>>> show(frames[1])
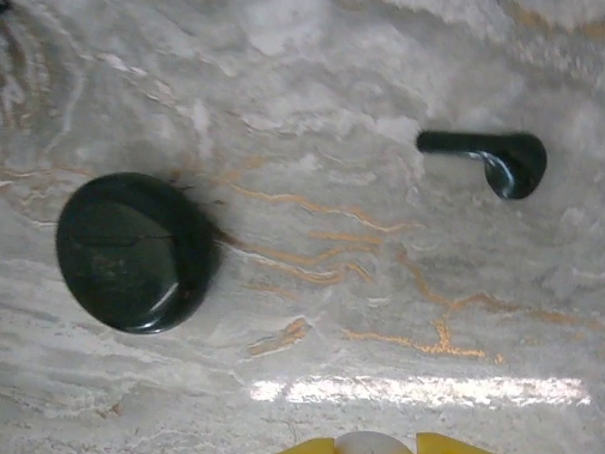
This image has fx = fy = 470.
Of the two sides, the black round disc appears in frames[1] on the left.
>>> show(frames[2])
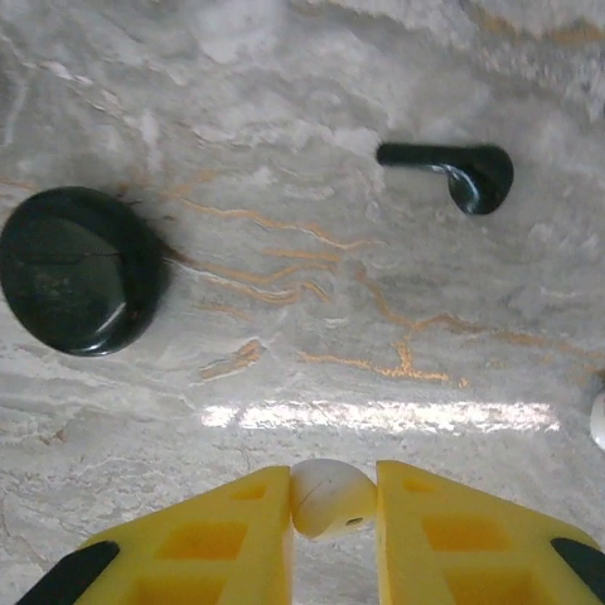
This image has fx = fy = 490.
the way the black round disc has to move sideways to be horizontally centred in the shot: right.
